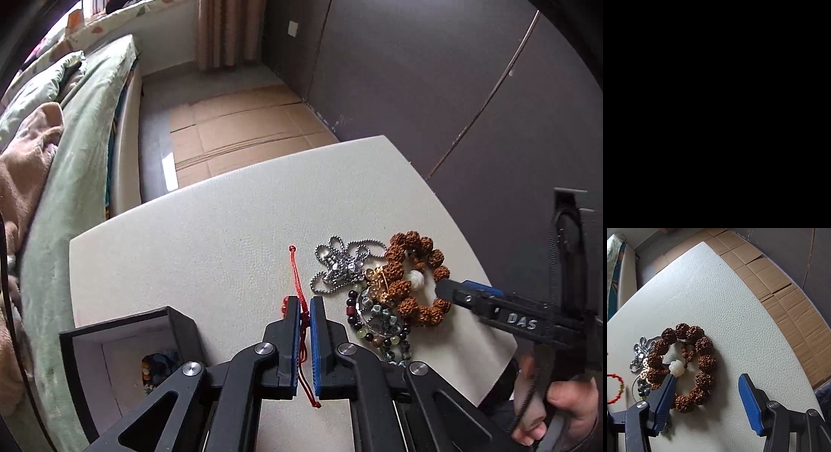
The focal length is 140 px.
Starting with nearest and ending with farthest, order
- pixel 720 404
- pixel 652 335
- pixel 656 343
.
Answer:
pixel 720 404 → pixel 656 343 → pixel 652 335

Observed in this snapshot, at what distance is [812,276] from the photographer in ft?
1.415

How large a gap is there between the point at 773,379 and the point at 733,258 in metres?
0.827

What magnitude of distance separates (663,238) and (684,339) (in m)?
1.607

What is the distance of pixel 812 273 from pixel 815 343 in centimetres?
28.5

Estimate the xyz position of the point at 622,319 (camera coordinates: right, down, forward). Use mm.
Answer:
(-191, -42, 233)

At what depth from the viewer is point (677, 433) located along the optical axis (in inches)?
5.31

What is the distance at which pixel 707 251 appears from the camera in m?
0.198

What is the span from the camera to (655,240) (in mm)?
1229

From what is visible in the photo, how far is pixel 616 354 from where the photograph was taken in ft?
0.691

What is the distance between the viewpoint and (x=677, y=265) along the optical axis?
21.4 cm

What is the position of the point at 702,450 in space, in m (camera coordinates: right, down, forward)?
(-0.015, 0.121, 0.120)

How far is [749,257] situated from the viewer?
2.366 feet

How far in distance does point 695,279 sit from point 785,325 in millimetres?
490

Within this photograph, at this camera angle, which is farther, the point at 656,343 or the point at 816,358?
the point at 816,358

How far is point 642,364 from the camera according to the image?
0.178 metres

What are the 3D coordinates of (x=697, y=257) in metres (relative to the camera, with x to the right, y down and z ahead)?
(-0.032, -0.135, 0.202)

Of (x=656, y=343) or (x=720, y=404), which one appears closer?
(x=720, y=404)

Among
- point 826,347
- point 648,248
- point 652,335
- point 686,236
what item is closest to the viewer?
point 652,335

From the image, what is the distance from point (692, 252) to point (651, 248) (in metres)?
1.466

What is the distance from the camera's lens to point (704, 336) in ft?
0.517

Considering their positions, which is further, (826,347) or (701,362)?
(826,347)

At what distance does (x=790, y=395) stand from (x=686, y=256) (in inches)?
9.89
